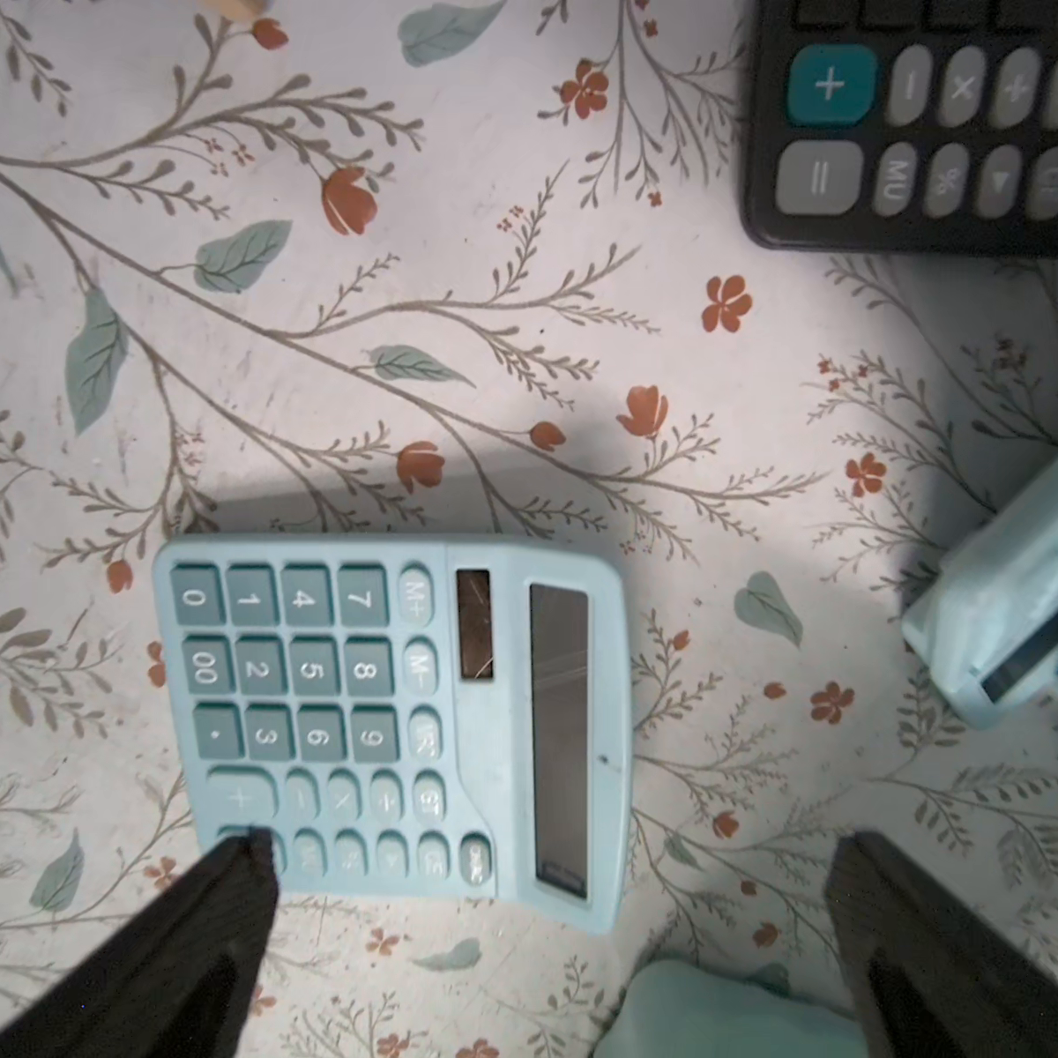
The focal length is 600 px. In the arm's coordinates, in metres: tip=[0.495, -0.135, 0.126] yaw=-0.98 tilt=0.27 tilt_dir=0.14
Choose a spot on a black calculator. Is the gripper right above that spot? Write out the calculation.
Black calculator: at (959, 126)
Where the gripper would land: (511, 647)
Gap right in the image ≈ 0.124 m
Gap up in the image ≈ 0.133 m
Image right, in the arm's axes = (cos(yaw), sin(yaw)) = (cos(-0.98), sin(-0.98)) = (0.557, -0.830)
Image up, in the arm's axes = (-sin(yaw), cos(yaw)) = (0.830, 0.557)
Move = gap right × image right + gap up × image up = 0.124 × (0.557, -0.830) + 0.133 × (0.830, 0.557) = (0.179, -0.029) m
Goal = tip + move = (0.495, -0.135) + (0.179, -0.029) = (0.674, -0.164) m
Length of the move = √(0.179² + (-0.029)²) = 0.181 m
Lined up (within 0.02 m)? 0.181 ≥ 0.02, so no
